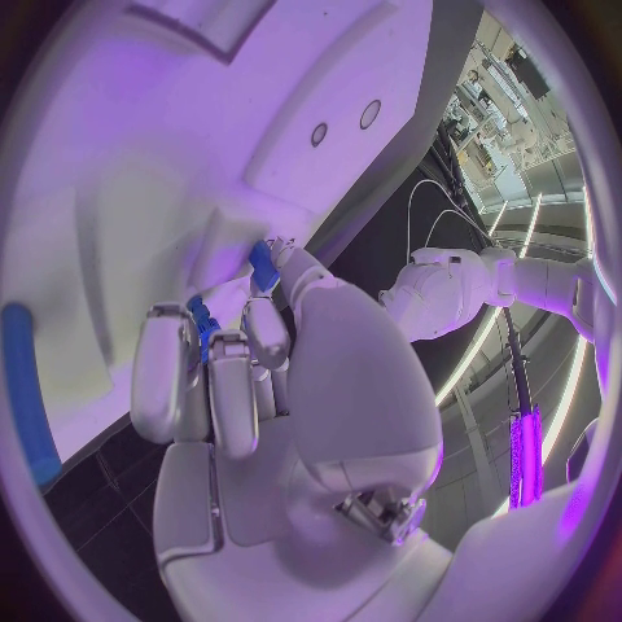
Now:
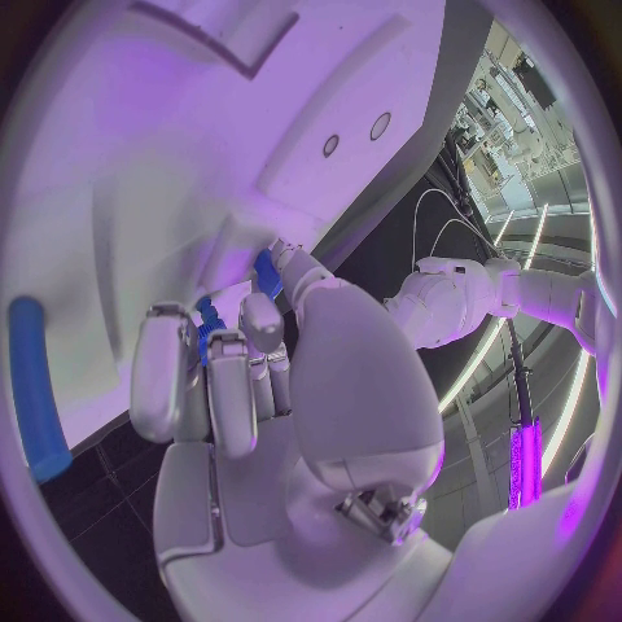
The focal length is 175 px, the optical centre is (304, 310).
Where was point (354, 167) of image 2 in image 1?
[345, 158]
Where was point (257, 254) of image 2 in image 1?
[249, 250]
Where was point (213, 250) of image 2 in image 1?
[201, 247]
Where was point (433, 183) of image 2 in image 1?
[426, 174]
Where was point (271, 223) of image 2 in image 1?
[261, 217]
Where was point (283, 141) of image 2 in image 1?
[269, 132]
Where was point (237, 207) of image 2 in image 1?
[225, 202]
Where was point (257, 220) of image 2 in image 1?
[246, 215]
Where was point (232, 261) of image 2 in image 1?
[222, 257]
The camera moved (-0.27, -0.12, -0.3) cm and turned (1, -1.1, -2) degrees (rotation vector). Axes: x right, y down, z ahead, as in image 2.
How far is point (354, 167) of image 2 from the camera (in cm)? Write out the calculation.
In image 1: (345, 158)
Lens distortion: too large to triangulate
Depth ≈ 13.0 cm
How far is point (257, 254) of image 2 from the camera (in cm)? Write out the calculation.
In image 1: (249, 250)
Lens distortion: too large to triangulate
Depth ≈ 13.3 cm
